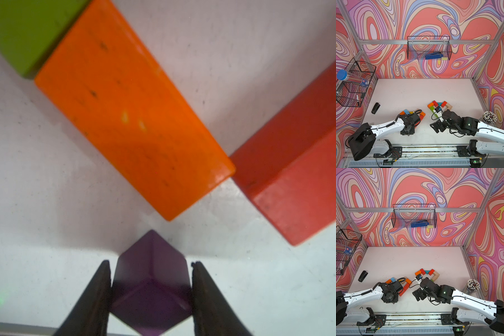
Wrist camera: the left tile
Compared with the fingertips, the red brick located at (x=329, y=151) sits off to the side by 57 millimeters right.
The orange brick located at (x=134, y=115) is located 76 millimeters from the end effector's fingertips.
